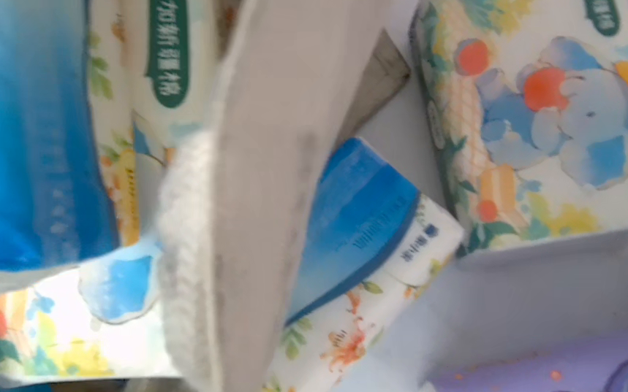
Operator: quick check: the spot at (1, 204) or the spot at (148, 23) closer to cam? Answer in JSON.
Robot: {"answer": "spot at (1, 204)"}
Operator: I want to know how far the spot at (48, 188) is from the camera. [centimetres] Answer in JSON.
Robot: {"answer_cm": 10.8}
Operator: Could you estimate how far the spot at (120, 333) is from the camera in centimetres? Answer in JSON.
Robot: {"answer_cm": 14.8}
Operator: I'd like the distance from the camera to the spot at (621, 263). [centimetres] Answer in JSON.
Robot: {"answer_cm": 30.2}
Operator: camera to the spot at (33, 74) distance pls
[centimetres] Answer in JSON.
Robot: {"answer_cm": 10.6}
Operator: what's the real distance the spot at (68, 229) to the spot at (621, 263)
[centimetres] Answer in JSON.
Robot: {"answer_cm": 29.1}
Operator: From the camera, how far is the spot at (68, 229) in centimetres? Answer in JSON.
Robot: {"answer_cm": 11.3}
